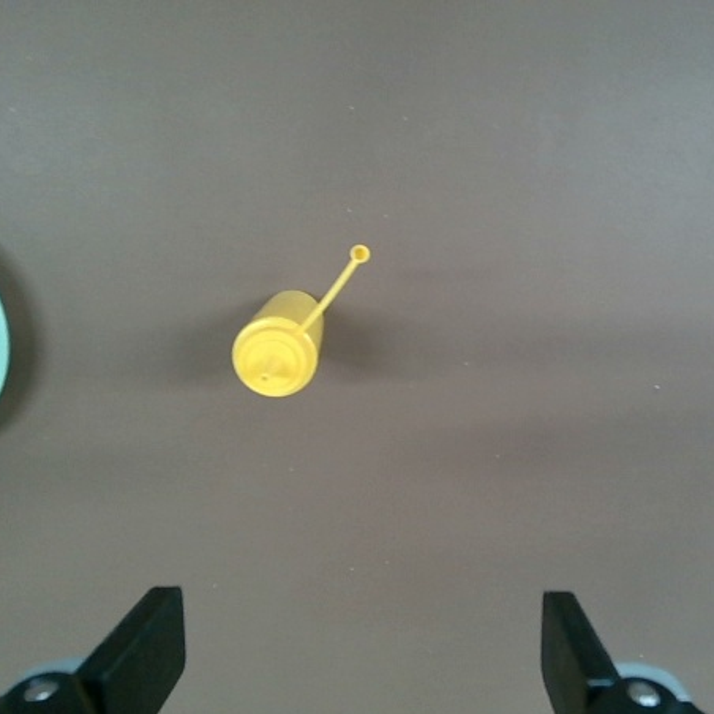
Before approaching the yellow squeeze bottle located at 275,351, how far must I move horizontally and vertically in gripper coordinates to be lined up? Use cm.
Move 6.1 cm to the left and 5.6 cm up.

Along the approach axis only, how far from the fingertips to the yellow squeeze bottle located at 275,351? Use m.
Around 0.184 m to go.

